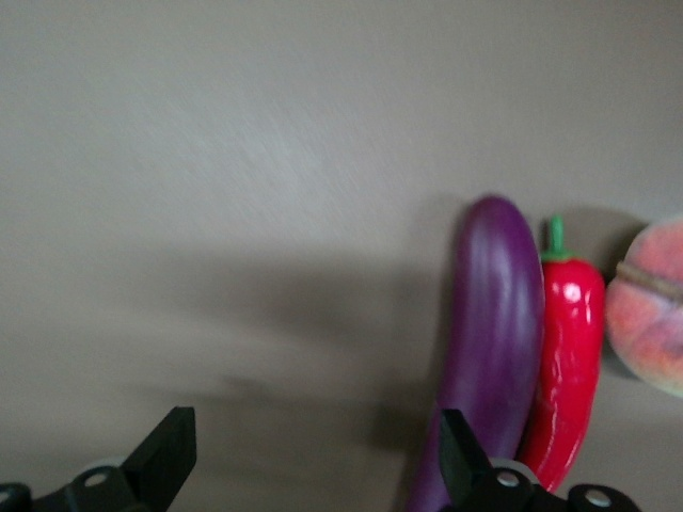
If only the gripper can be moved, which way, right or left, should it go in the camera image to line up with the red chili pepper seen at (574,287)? right
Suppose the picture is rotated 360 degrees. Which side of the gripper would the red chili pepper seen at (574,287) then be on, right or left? right
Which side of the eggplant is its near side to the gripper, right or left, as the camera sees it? left
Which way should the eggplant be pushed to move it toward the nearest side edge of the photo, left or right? right
